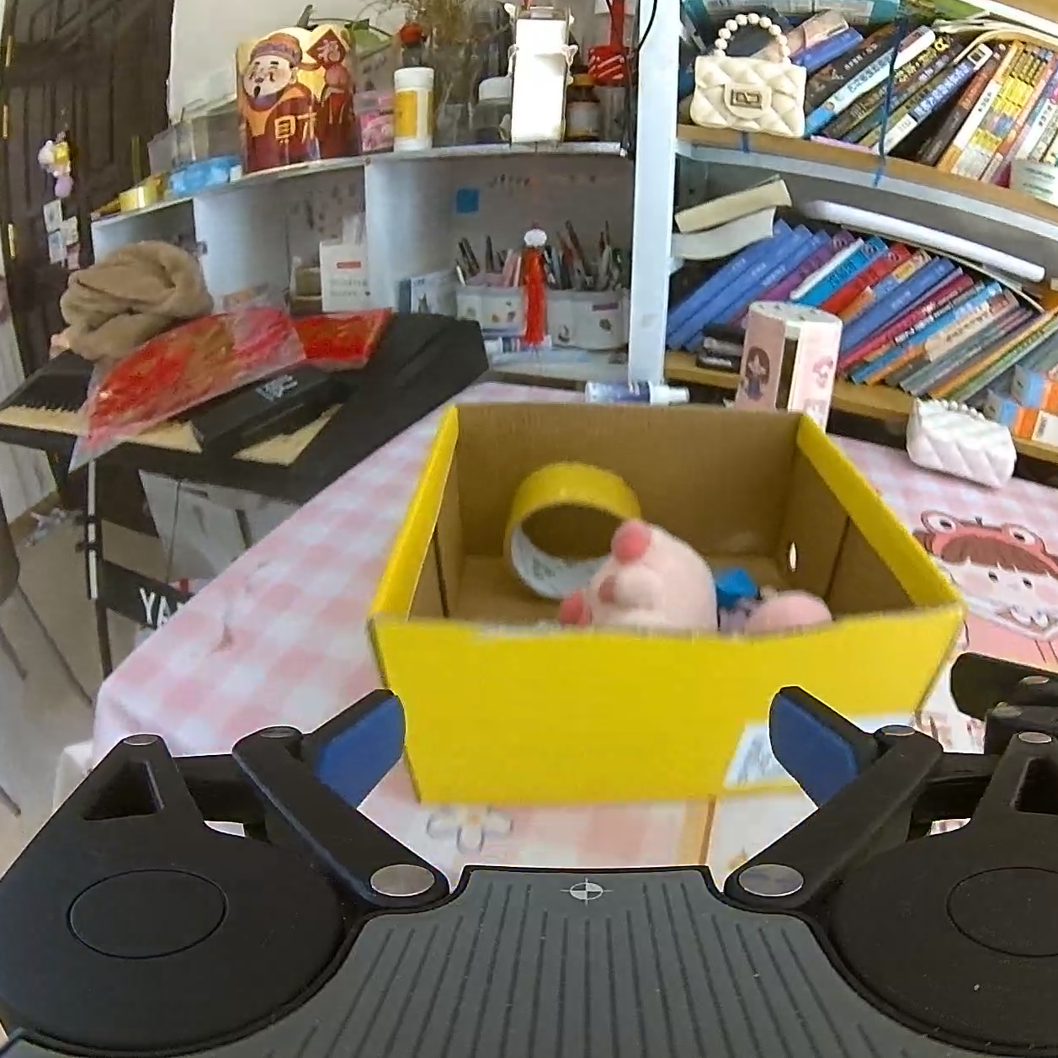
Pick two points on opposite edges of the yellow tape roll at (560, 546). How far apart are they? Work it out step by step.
Real size ~ 8.7 cm
Edge pixels: (519, 578), (604, 470)
Apparent size = sqrt((604 - 519)**2 + (578 - 470)**2) = 137 px
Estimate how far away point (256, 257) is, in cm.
99.5
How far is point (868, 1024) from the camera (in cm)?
3.8
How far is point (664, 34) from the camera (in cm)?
50.0
